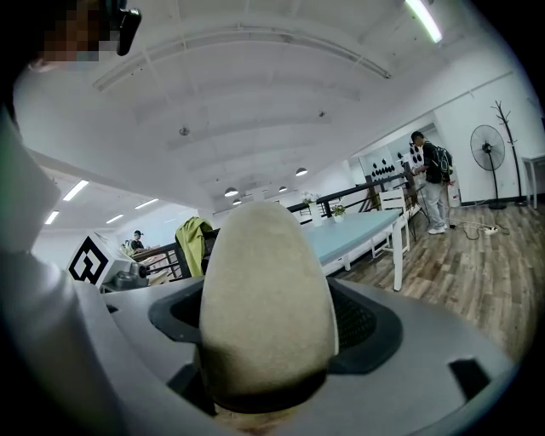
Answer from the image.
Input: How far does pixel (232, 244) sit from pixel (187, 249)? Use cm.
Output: 119.1 cm
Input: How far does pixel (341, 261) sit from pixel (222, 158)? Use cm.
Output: 446.9 cm
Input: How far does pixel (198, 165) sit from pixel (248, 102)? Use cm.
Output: 264.0 cm
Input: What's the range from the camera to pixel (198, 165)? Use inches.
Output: 151.4 in
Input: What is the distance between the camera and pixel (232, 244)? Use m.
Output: 0.094 m
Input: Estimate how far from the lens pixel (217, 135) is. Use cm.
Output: 301.2 cm
